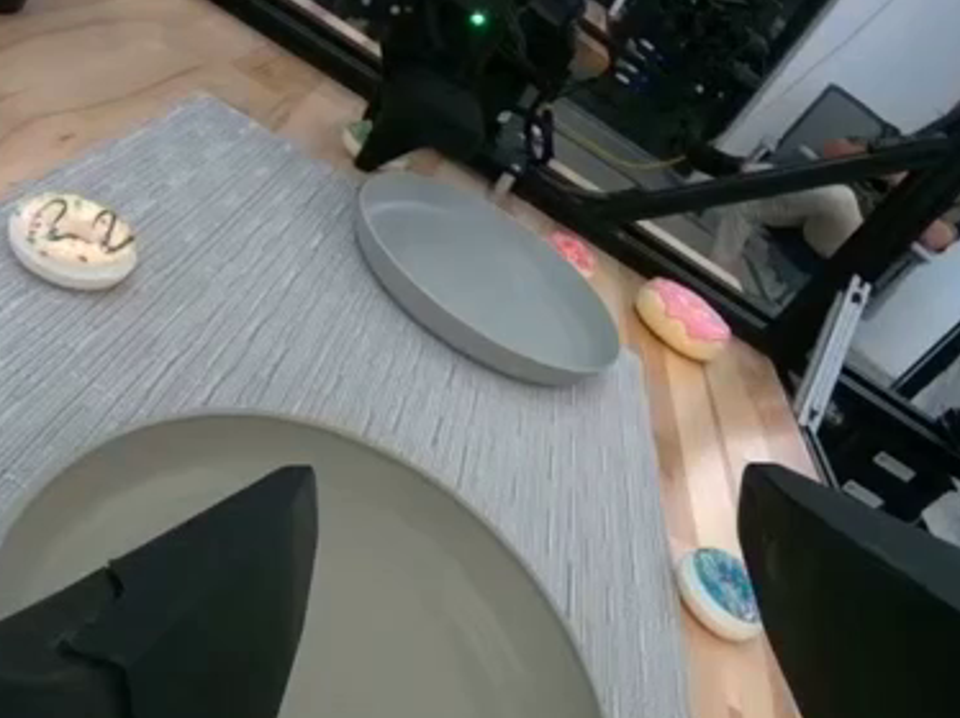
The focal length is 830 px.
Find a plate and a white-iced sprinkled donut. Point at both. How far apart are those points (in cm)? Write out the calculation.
Plate: at (463, 265), depth ~ 56.0 cm
White-iced sprinkled donut: at (70, 234), depth ~ 33.7 cm
Gap in the image plane ~ 16.1 cm
Depth gap = 56.0 - 33.7 = 22.3 cm
Distance = sqrt(gap in the image plane**2 + depth gap**2) = sqrt(16.1**2 + 22.3**2) = 27.5 cm
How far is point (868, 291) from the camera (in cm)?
76.1
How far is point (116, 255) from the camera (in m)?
0.343
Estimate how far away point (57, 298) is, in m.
0.332
